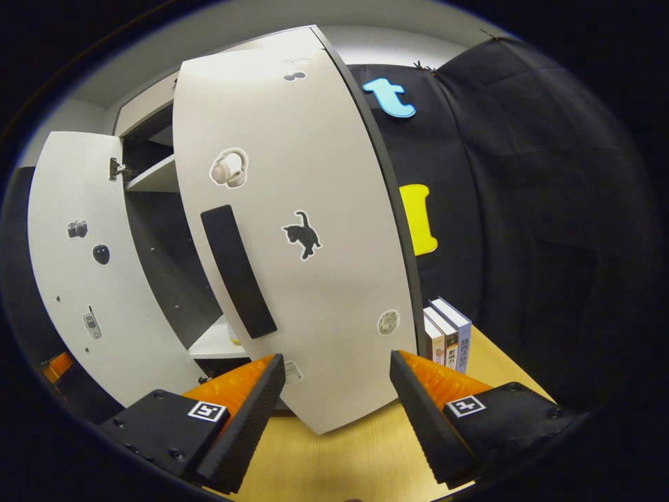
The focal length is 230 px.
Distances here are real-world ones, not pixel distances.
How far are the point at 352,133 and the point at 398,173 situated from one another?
52.8 centimetres

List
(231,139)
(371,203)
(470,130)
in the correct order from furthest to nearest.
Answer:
(470,130) → (371,203) → (231,139)

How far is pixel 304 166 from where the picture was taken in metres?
0.25

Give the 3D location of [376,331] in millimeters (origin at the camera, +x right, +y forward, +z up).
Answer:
(65, 317, -139)

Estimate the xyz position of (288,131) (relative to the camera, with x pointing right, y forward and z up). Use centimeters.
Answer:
(-5.6, 23.7, 17.0)

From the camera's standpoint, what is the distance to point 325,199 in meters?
0.27

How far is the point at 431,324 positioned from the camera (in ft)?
1.53

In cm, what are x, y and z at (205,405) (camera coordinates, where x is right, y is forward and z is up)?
(-5.5, 6.0, -7.5)

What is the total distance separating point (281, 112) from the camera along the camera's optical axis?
0.750ft

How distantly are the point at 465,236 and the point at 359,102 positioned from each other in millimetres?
779

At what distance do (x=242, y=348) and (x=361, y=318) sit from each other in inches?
10.24

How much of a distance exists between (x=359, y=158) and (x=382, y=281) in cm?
19.7

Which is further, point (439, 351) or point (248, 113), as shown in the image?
point (439, 351)

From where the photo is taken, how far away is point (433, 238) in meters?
0.80

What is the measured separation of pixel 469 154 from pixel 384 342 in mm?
949

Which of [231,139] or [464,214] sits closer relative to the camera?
[231,139]

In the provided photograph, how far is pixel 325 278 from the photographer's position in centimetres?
27.6

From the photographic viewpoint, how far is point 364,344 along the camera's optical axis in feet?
1.02

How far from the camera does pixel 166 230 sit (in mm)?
451

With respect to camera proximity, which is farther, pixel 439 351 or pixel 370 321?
pixel 439 351

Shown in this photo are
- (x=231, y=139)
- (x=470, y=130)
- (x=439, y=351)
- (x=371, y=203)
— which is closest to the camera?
(x=231, y=139)

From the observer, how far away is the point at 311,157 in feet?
0.83

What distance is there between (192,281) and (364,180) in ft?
1.73
